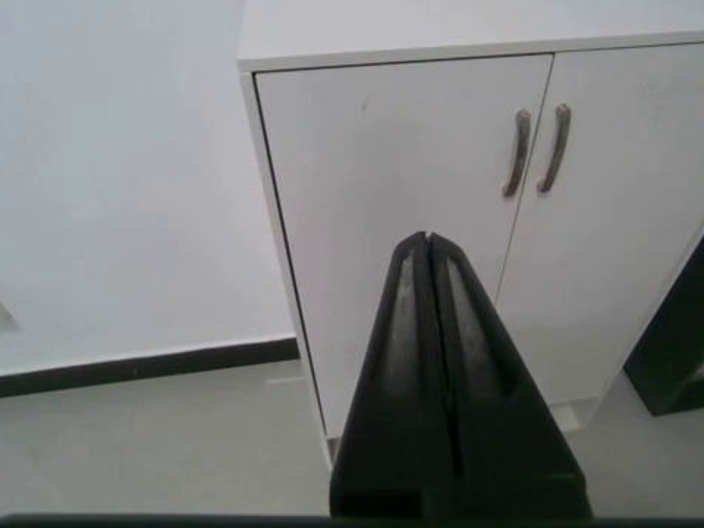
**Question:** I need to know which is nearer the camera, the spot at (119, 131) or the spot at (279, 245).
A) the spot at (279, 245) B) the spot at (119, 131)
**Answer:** A) the spot at (279, 245)

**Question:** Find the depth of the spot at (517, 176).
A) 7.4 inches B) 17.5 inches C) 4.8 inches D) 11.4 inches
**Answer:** B) 17.5 inches

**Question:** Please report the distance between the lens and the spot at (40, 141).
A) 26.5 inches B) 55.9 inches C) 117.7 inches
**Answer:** A) 26.5 inches

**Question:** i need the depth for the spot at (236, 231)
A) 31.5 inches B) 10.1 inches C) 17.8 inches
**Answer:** A) 31.5 inches

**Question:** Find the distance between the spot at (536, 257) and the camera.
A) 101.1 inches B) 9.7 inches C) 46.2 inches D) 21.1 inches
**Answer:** D) 21.1 inches

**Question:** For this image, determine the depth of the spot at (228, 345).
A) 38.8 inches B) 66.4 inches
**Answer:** A) 38.8 inches

